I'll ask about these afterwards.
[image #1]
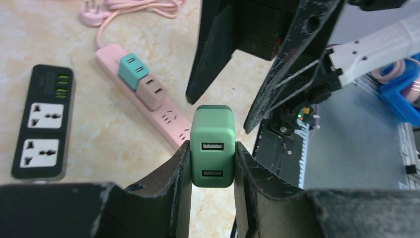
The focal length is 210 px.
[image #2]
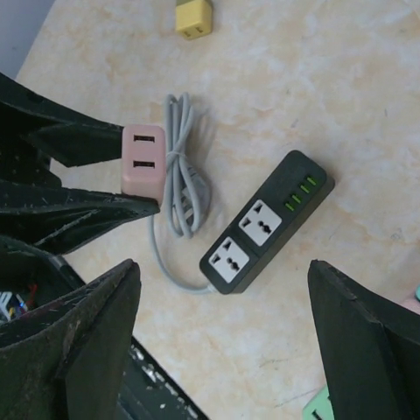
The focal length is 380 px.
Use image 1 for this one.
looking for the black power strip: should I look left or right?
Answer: Left
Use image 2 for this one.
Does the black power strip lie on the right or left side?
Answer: Right
